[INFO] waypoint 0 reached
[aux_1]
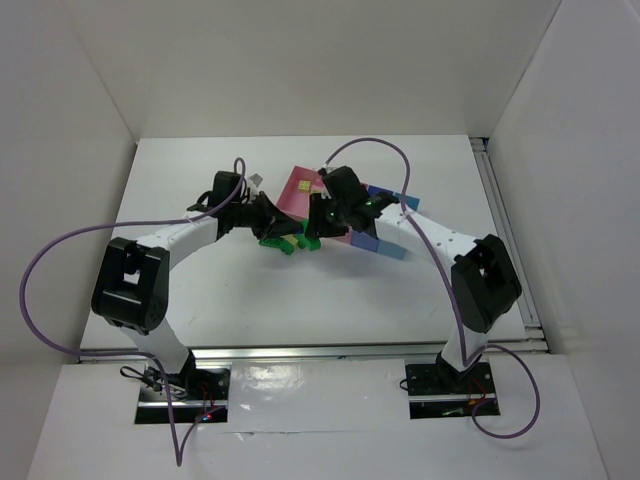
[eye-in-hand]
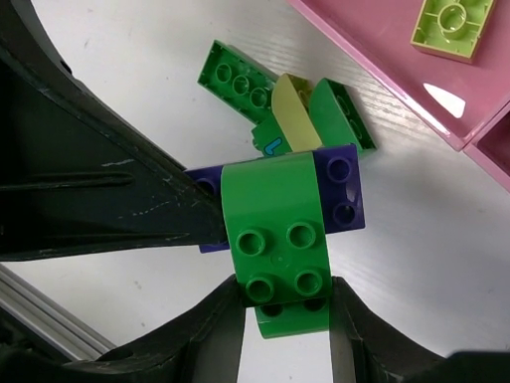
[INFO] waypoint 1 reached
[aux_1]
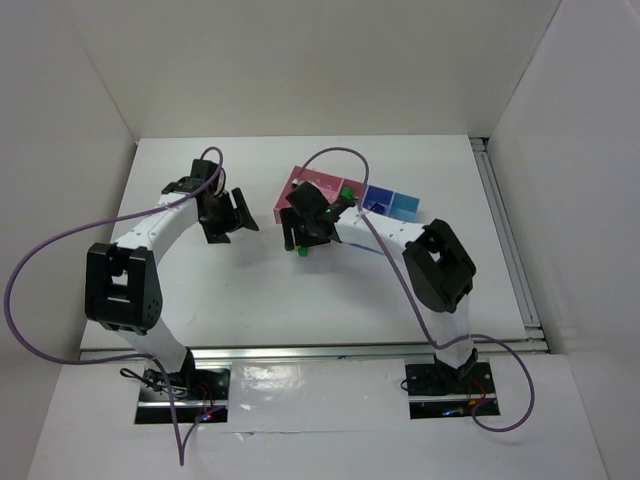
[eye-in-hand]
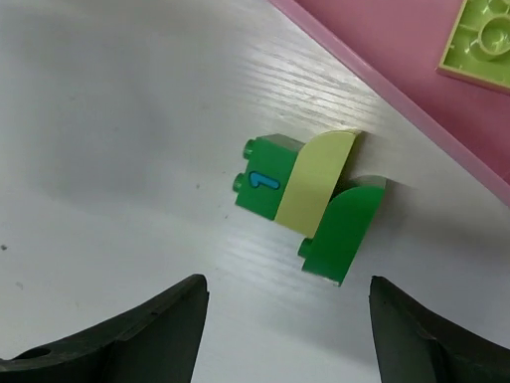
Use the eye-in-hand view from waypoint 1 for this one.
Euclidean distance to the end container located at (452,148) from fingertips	0.077 metres
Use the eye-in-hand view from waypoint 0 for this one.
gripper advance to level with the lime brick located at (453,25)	0.125 metres
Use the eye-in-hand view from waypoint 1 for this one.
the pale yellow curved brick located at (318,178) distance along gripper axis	0.039 metres
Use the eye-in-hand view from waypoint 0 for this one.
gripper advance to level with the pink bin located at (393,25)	0.152 metres
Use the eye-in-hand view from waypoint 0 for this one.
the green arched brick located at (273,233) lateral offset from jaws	0.003 metres to the left
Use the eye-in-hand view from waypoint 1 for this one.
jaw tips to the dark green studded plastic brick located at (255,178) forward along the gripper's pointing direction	0.043 metres
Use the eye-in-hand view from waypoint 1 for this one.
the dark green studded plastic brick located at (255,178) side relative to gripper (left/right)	Left
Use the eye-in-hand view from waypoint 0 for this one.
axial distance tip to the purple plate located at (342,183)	0.022 metres
